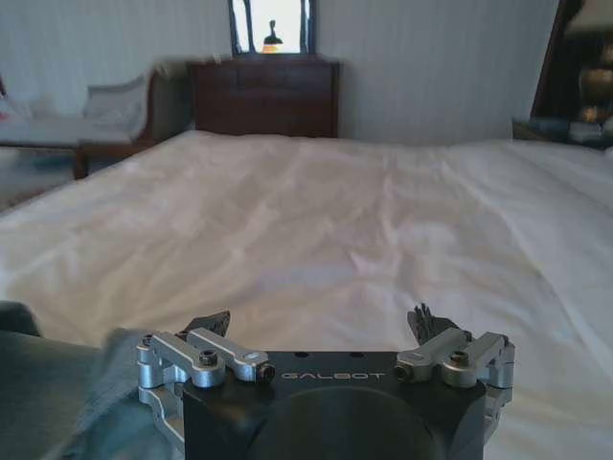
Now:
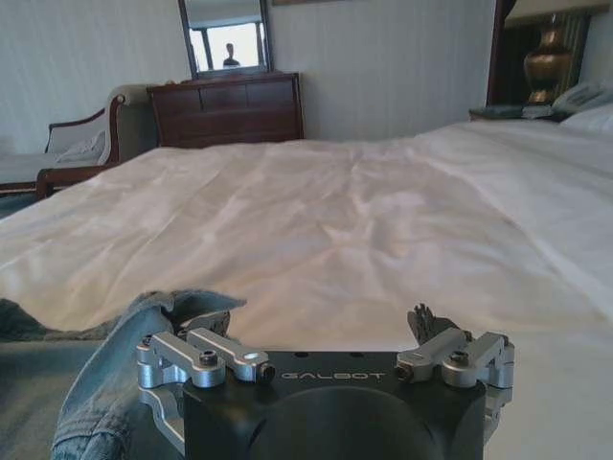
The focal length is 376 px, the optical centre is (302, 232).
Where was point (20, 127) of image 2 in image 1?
[61, 88]
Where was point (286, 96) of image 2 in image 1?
[324, 85]
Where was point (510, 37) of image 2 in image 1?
[569, 42]
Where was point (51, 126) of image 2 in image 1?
[90, 88]
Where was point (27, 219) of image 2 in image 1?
[65, 204]
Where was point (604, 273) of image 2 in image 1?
out of view
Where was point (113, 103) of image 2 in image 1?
[152, 74]
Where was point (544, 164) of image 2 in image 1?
[586, 213]
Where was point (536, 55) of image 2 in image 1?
[594, 68]
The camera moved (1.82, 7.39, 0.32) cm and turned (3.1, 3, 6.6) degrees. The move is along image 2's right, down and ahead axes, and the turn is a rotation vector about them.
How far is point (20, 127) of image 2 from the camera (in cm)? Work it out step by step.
Match in image 1: (61, 88)
Lens distortion: small
Corrected for the turn = (61, 88) rotated by (-3.1, -3, -6.6) degrees = (22, 136)
Parallax in y = 136 − 127 = 9 px, too small to triangulate
Estimated depth ≈ 350.0 cm
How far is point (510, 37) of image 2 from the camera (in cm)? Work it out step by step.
Match in image 1: (569, 42)
Lens distortion: small
Corrected for the turn = (569, 42) rotated by (-3.1, -3, -6.6) degrees = (513, 46)
Parallax in y = 46 − 37 = 9 px, too small to triangulate
Estimated depth ≈ 294.0 cm
